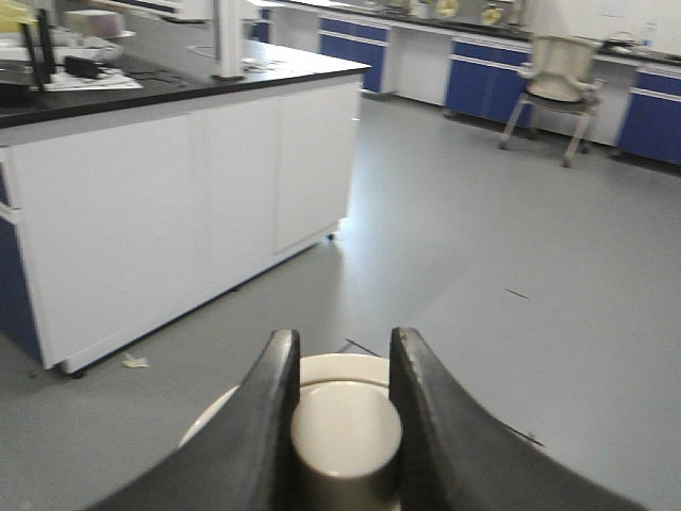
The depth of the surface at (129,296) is 1.54 m.
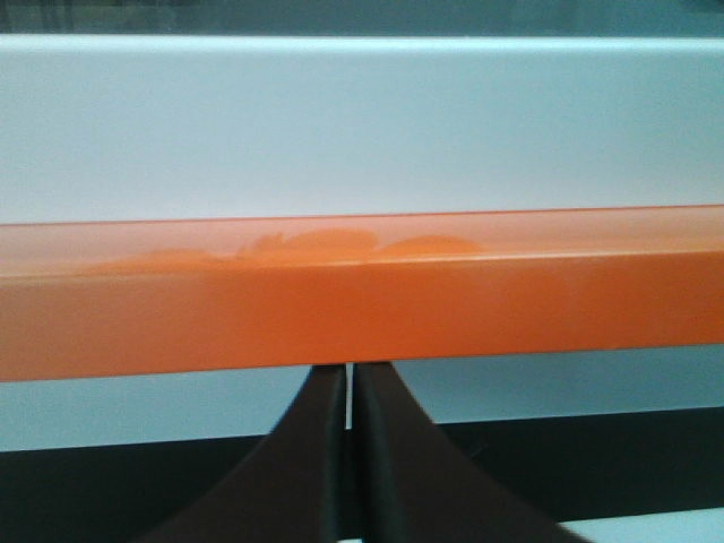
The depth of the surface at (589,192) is 0.13 m.
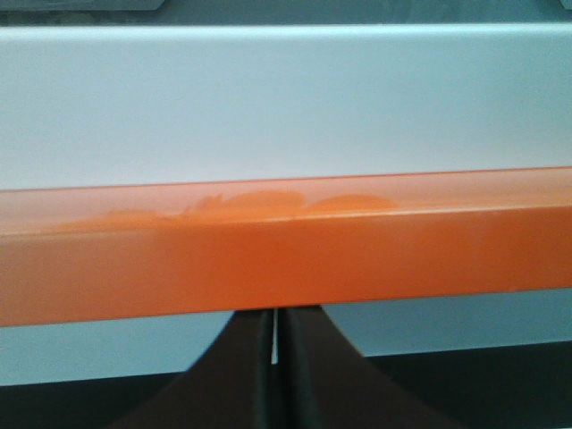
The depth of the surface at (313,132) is 0.12 m.
